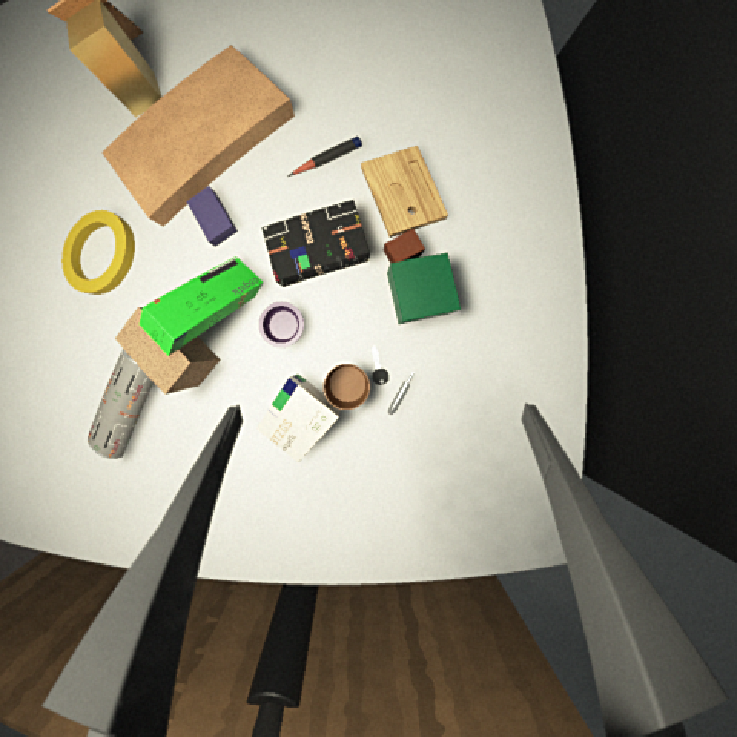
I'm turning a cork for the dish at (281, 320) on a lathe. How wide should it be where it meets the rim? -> roughly 0.042 meters
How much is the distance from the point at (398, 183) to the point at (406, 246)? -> roughly 0.085 meters
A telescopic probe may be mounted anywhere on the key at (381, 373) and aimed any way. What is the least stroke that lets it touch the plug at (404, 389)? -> roughly 0.015 meters
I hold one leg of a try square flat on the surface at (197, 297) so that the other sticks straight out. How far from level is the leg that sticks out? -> roughly 41°
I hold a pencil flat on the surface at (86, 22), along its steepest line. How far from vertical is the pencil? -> roughly 90°
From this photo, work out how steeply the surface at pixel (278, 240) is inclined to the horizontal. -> roughly 0°
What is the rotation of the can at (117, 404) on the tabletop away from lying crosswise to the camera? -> roughly 60°
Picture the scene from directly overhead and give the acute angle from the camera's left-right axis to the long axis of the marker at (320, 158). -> roughly 29°
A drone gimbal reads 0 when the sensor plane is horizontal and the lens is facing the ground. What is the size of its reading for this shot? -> roughly 3°
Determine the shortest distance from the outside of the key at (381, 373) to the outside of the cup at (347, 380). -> roughly 0.008 meters
